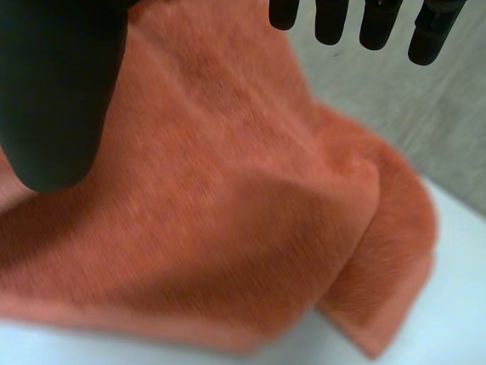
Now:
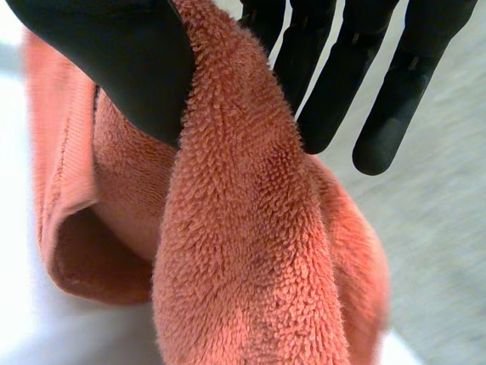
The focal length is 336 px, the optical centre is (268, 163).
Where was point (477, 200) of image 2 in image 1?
out of view
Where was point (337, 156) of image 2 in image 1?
[474, 83]
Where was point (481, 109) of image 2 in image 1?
out of view
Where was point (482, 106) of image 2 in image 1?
out of view
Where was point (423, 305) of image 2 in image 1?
out of view
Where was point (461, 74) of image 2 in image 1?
out of view
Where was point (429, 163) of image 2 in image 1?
out of view
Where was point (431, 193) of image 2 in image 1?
out of view
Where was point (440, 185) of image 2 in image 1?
out of view
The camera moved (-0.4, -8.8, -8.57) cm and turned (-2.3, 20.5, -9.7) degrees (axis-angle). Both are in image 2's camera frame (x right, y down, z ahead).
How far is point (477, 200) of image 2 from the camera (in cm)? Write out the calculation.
In image 1: out of view, so can't triangulate
Depth by eye ~ 54.1 cm
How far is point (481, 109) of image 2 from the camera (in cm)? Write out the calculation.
In image 1: out of view, so can't triangulate
Depth by eye ~ 53.9 cm
